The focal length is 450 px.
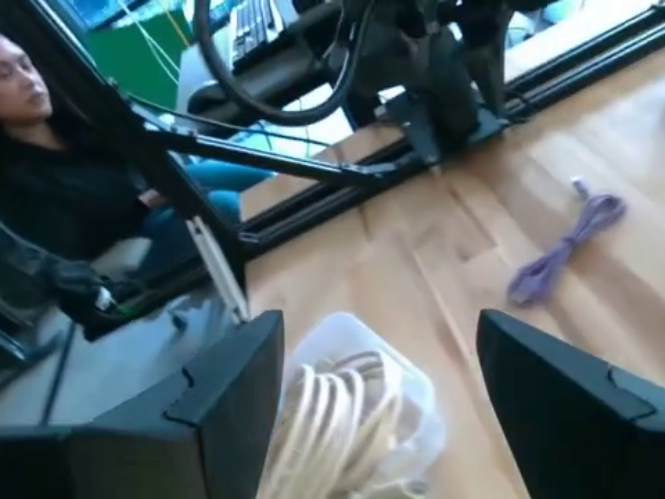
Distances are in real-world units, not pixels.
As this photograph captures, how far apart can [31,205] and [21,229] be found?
0.066 metres

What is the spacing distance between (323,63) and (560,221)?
612 millimetres

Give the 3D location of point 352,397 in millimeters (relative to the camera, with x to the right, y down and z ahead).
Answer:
(15, 109, 330)

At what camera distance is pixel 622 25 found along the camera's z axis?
62.6cm

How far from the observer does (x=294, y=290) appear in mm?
597

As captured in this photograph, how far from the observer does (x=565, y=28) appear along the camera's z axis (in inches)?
27.33

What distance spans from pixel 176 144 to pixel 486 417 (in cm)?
45.1

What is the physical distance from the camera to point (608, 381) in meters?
0.067

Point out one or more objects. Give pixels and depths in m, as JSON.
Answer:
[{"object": "person", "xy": [46, 180], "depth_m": 1.113}]

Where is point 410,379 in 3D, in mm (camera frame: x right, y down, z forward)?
(62, 102, 349)

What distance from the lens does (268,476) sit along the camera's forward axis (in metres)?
0.312

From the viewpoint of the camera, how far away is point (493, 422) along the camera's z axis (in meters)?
0.380

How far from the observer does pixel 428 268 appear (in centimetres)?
52.0

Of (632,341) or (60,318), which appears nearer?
(632,341)

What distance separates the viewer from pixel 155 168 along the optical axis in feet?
1.817

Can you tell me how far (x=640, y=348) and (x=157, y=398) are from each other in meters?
0.416

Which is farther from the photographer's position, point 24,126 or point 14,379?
point 14,379
